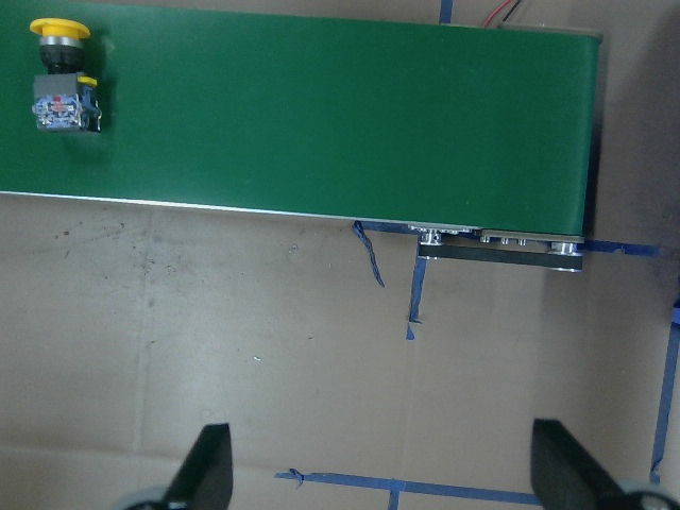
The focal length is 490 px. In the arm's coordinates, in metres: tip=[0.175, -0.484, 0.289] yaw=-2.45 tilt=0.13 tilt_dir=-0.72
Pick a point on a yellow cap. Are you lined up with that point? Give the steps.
Yellow cap: at (46, 27)
Spot straight below the gripper: (363, 322)
Offset right in the picture ~ -0.233 m
Offset up in the picture ~ 0.236 m
Picture right, in the arm's axes = (cos(yaw), sin(yaw)) = (cos(-2.45), sin(-2.45)) = (-0.770, -0.638)
Picture up, in the arm's axes = (-sin(yaw), cos(yaw)) = (0.638, -0.770)
Move = offset right * picture right + offset up * picture up = -0.233 * (-0.770, -0.638) + 0.236 * (0.638, -0.770) = (0.330, -0.033) m
New position = tip + move = (0.175, -0.484) + (0.330, -0.033) = (0.505, -0.517) m
Distance to move = sqrt(0.330**2 + (-0.033)**2) = 0.332 m
Lined up (within 0.02 m)? 0.332 >= 0.02, so no
